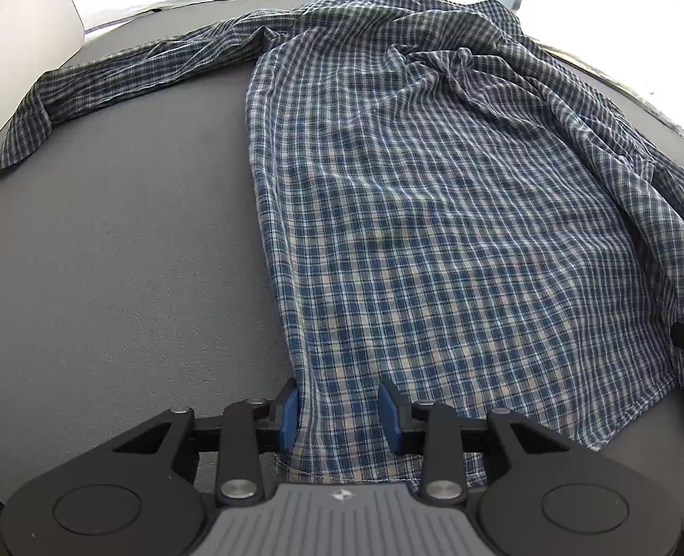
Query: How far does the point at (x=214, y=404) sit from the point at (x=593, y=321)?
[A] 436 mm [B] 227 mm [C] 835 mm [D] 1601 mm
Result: [B]
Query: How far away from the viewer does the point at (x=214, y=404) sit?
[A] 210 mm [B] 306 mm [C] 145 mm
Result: [C]
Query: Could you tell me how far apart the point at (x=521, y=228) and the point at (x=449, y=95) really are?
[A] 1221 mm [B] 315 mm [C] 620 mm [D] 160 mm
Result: [D]
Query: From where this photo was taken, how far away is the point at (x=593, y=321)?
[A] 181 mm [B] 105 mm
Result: [A]
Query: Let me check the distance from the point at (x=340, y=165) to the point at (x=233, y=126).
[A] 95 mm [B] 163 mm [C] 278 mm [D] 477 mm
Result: [A]
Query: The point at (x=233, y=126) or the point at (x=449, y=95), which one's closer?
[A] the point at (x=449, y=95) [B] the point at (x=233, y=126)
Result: [B]
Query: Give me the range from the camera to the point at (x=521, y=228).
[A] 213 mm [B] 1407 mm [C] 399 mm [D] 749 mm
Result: [A]
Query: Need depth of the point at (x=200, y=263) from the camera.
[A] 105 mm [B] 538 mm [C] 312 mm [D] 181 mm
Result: [D]
